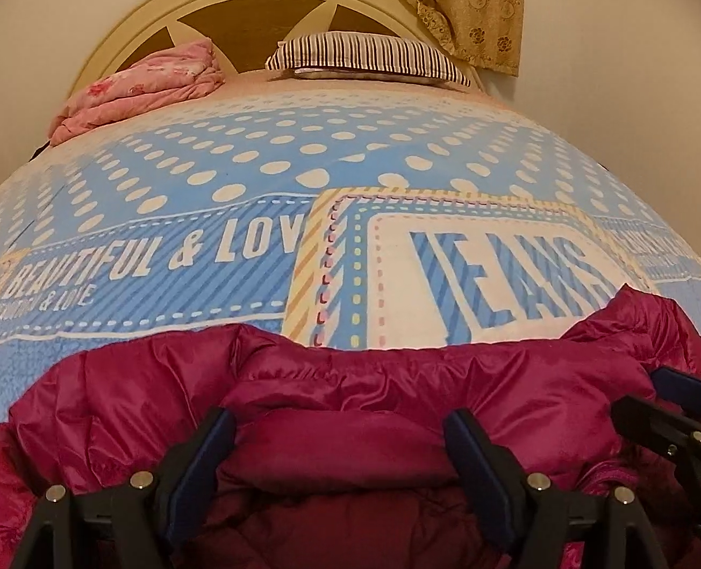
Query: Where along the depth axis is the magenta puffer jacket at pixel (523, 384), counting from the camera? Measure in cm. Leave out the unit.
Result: 10.7
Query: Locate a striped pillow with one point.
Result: (367, 57)
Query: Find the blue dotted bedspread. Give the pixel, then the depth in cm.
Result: (173, 196), 27.5 centimeters
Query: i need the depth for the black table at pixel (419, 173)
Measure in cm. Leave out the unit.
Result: Not in this picture
